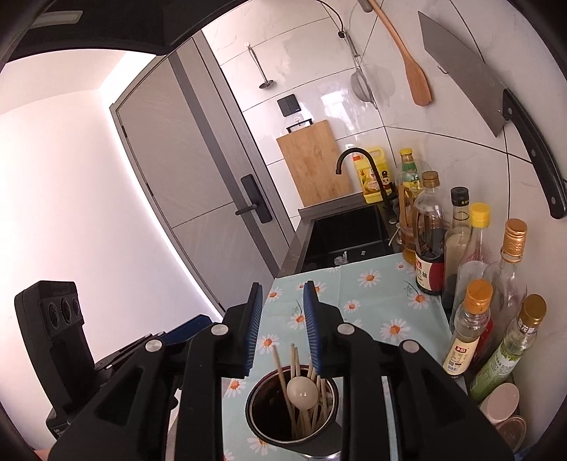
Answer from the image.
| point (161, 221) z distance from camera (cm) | 140.8 |
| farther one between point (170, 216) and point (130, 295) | point (170, 216) |
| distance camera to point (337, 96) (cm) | 78.8 |
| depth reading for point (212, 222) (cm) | 131.5 |
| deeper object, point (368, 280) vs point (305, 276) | point (305, 276) |
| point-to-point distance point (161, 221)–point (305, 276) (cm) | 122.8 |
